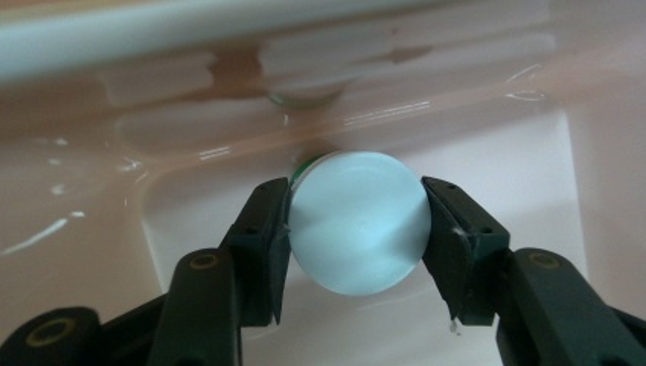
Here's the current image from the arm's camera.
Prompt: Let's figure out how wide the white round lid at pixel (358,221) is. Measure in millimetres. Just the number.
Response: 39

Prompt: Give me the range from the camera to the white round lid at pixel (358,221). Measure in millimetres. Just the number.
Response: 90

